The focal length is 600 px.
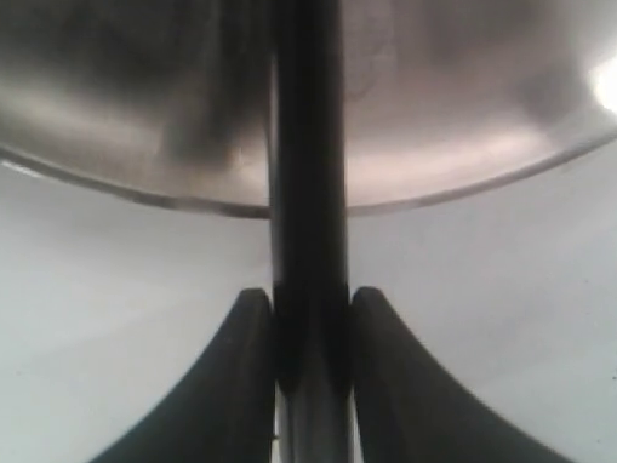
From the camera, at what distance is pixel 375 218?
0.507 feet

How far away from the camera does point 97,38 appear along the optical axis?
11.4 centimetres

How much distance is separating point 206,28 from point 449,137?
0.206 ft

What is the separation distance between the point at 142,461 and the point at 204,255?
84mm

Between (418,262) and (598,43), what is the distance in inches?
2.73

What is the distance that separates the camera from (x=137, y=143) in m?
0.13

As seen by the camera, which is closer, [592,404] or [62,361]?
[62,361]

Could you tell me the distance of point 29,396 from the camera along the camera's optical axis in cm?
16.2

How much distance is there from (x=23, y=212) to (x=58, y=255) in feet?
0.04

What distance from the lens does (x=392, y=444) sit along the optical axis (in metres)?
0.07

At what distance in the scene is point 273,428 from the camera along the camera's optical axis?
0.10 metres

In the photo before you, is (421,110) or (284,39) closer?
(284,39)

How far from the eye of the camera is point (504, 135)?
0.477ft

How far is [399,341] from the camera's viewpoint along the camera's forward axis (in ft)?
0.31

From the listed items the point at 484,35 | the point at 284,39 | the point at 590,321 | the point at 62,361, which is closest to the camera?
the point at 284,39

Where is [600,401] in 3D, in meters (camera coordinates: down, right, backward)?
(0.059, 0.102, -0.217)

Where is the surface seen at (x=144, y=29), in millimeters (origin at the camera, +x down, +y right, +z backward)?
(-40, -32, -115)

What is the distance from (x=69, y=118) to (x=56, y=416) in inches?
3.52

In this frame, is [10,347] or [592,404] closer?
[10,347]

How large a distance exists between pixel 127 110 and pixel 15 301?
0.06 meters

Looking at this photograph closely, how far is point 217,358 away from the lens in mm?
94

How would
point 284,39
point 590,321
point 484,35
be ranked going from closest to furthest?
point 284,39 → point 484,35 → point 590,321

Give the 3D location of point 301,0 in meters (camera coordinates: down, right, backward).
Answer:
(-0.040, -0.001, -0.103)
